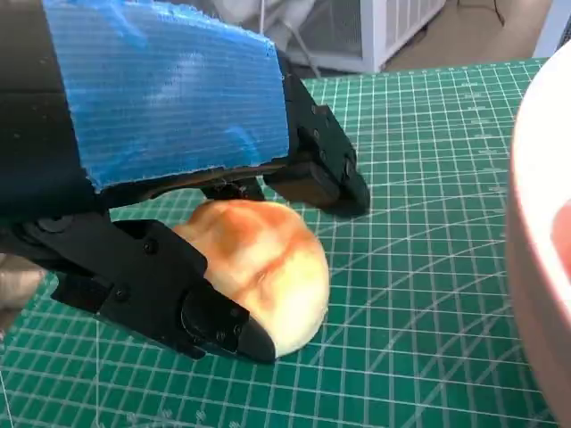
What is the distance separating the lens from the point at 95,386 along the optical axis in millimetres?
162

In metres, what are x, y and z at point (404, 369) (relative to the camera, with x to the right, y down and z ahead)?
(0.049, 0.062, 0.141)

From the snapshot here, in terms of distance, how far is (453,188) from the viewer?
0.19m

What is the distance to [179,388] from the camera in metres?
0.15

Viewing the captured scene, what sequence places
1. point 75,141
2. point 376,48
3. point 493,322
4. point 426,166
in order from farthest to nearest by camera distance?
point 376,48, point 426,166, point 493,322, point 75,141

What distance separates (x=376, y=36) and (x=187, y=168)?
128.4 cm

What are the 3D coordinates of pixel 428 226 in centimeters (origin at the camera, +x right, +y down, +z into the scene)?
(7.5, 0.5, 18.1)

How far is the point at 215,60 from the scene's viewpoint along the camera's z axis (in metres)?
0.07

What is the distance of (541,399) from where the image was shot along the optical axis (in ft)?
0.41

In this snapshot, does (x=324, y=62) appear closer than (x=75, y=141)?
No

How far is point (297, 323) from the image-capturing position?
0.13 meters

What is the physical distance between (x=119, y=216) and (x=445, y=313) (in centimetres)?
20.5

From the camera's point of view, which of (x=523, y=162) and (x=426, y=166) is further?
(x=426, y=166)

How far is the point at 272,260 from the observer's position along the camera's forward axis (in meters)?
0.13

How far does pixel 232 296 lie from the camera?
0.415 feet

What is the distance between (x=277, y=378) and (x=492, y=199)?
0.466 ft

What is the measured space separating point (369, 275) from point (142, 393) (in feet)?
0.39

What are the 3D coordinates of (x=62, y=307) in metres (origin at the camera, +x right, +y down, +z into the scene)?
(-0.126, 0.051, 0.196)

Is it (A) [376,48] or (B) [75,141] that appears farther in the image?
(A) [376,48]

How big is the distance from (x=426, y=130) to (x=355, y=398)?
0.555 ft

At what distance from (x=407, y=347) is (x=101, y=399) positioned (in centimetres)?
13.8

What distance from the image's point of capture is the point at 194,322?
0.09 metres

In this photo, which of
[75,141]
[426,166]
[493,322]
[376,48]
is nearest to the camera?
[75,141]
